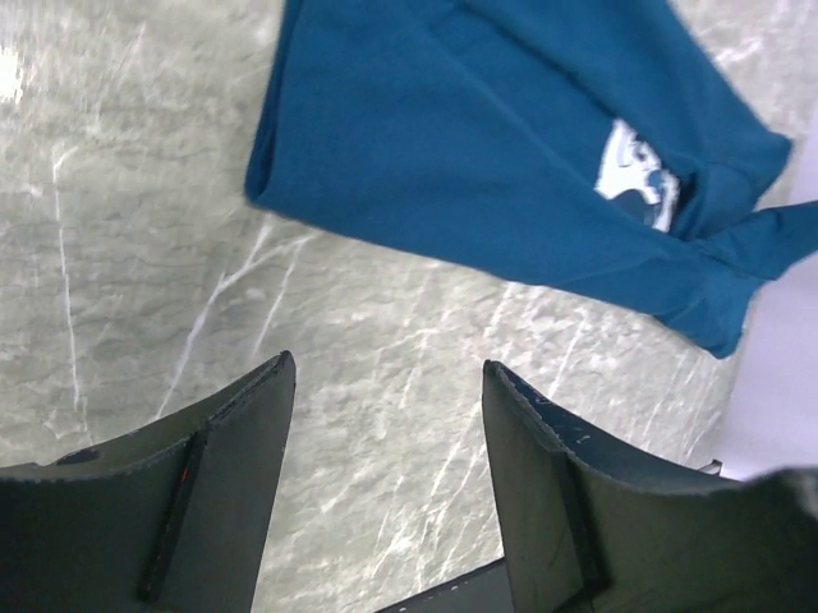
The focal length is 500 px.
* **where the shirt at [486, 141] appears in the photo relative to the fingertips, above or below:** above
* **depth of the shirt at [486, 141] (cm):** 29.2
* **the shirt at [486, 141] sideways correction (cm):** right by 5.0
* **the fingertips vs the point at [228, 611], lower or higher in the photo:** higher
